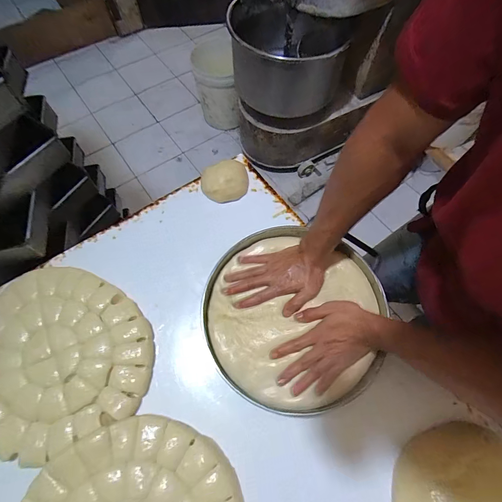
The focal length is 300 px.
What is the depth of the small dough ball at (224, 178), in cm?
67.7
